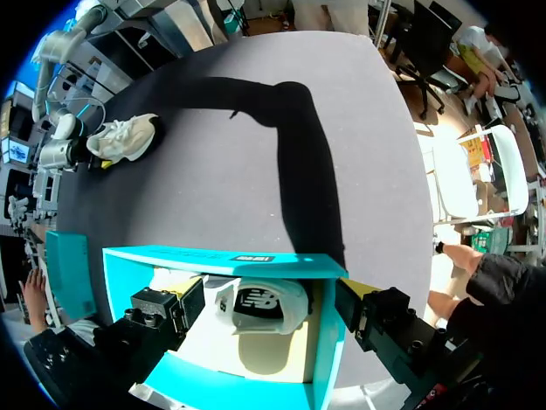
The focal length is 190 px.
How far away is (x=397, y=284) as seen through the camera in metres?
0.27

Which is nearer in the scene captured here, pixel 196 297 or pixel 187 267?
pixel 196 297

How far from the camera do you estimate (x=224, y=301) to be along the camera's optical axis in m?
0.19

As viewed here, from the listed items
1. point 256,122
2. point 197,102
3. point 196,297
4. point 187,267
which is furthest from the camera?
point 197,102

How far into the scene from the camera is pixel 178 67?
0.43 metres

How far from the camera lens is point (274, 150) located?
33.6 cm

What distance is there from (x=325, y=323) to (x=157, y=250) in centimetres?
29.1

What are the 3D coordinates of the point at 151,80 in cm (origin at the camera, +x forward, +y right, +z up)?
(45.3, -44.2, 46.2)

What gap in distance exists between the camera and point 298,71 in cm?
35.9

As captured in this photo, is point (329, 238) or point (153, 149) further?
point (153, 149)

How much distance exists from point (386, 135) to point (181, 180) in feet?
1.45

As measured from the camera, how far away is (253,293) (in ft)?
0.84

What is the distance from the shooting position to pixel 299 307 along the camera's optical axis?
198 millimetres

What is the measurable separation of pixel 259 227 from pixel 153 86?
24.16 inches

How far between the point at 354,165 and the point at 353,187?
0.137 ft

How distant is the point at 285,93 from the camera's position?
0.35 meters

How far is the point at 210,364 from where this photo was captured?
0.921 feet

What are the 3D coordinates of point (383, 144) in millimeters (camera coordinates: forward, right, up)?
(307, 221, 122)

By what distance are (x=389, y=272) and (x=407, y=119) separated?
0.34 m

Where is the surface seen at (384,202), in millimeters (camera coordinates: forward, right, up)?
(293, 204, 6)

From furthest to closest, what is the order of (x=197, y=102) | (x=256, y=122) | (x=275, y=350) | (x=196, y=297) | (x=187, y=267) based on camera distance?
(x=197, y=102) > (x=256, y=122) > (x=275, y=350) > (x=187, y=267) > (x=196, y=297)

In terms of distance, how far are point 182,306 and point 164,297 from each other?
0.45 inches

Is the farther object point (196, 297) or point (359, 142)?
point (359, 142)
